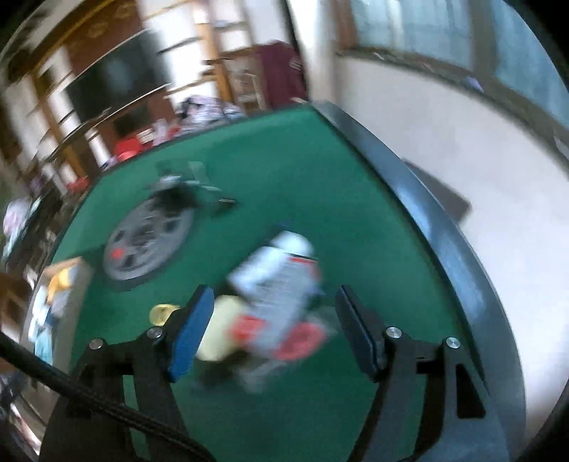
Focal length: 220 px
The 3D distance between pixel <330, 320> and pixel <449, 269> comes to 14.4 centimeters.
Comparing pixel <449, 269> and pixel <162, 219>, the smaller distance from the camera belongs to pixel <449, 269>.
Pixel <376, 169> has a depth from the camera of 30.6 centimeters.
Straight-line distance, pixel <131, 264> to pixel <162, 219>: 9.6 centimeters.
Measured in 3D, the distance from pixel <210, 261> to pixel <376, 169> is 27.7 centimeters.
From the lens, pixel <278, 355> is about 17.0 centimeters away.
